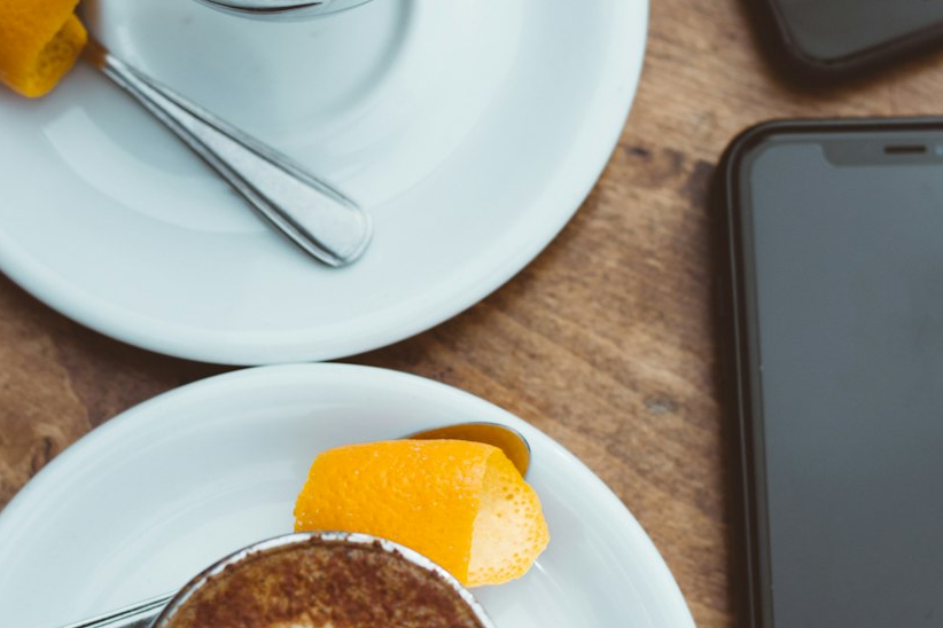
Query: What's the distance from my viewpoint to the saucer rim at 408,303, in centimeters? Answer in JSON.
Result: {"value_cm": 33.1}
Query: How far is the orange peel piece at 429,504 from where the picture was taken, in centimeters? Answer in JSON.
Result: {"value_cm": 30.7}
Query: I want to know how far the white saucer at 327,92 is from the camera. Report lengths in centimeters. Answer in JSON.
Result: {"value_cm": 35.1}
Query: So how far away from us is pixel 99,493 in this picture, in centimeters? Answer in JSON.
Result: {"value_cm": 32.4}
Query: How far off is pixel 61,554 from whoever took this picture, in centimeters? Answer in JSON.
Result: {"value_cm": 32.4}
